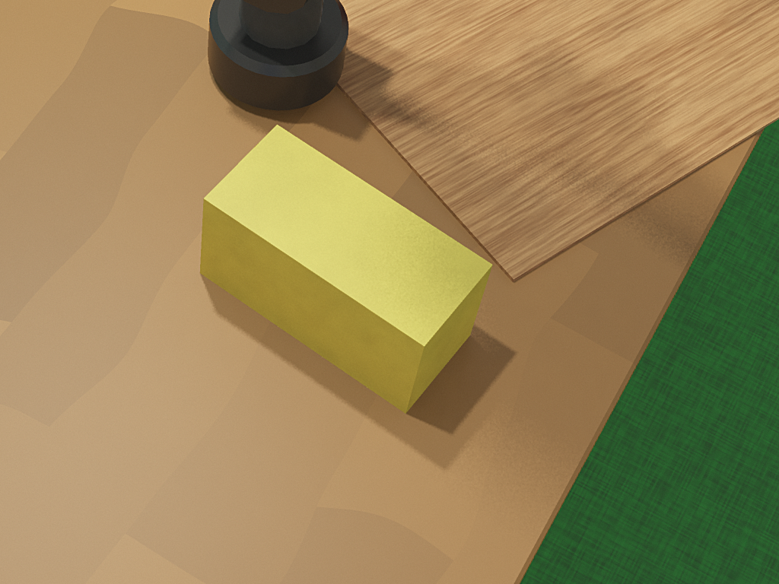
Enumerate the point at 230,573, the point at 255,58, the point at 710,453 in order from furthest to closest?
the point at 710,453
the point at 255,58
the point at 230,573

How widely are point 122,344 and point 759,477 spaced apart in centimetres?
87.2

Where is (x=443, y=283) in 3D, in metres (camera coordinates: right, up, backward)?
(0.024, 0.004, -0.754)

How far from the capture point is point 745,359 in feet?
5.19

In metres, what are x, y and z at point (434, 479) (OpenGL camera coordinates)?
(0.021, -0.086, -0.772)

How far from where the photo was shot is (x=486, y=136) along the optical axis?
2.883ft

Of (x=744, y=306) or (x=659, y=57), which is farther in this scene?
(x=744, y=306)

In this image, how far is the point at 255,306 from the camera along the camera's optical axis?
804 millimetres

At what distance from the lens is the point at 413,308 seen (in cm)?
74.5

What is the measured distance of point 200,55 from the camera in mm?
888

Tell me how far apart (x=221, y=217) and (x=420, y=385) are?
0.393ft

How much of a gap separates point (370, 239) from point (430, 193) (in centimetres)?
10.4

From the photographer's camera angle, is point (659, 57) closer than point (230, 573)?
No

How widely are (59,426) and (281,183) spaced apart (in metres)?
0.15

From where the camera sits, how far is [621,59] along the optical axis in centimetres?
91.9

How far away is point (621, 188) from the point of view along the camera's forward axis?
2.859ft

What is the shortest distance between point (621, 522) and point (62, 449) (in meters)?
0.81

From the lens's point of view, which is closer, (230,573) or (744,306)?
(230,573)

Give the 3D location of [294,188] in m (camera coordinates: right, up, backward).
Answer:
(-0.044, 0.047, -0.772)

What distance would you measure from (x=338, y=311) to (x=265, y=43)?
6.44 inches

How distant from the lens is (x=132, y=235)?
0.82m

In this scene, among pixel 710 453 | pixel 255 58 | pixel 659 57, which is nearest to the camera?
pixel 255 58

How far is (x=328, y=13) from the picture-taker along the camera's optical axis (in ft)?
2.84
